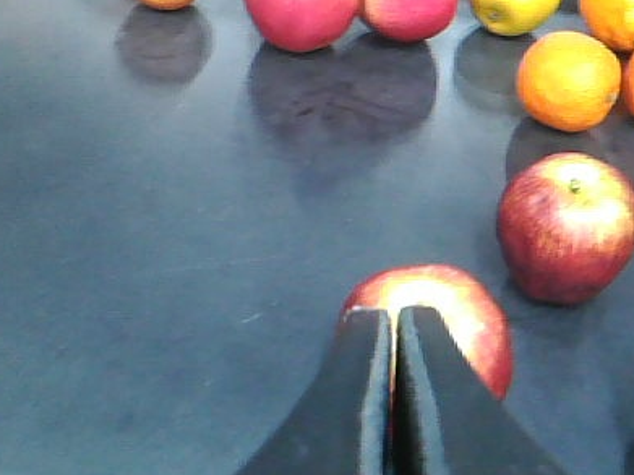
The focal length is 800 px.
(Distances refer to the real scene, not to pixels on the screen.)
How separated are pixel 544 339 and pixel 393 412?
0.343 metres

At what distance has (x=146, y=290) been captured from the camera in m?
0.444

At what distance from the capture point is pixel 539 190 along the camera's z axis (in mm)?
414

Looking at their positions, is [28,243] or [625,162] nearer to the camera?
[28,243]

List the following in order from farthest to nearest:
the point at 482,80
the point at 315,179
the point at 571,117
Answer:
the point at 482,80
the point at 571,117
the point at 315,179

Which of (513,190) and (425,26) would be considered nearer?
(513,190)

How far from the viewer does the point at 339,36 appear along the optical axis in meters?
0.648

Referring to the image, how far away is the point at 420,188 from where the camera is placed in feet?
1.732

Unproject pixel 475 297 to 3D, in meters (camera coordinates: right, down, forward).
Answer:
(0.068, 0.026, 0.341)

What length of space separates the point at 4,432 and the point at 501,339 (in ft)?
0.719

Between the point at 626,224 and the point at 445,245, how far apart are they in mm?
114

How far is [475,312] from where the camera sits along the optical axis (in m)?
0.335

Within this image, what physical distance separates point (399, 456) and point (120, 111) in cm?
50.2

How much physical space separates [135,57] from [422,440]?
23.34 inches

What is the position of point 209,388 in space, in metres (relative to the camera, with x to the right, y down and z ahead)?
(-0.050, 0.071, 0.397)

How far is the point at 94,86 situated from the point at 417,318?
1.733 ft

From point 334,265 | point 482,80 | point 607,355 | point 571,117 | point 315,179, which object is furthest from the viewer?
point 482,80

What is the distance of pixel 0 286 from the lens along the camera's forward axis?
1.447ft

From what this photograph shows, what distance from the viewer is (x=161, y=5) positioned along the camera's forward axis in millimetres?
685

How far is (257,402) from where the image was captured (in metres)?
0.392

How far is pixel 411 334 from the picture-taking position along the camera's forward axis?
10.6 centimetres

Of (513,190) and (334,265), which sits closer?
(513,190)

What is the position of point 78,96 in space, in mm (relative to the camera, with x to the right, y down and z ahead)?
(-169, -101, 585)
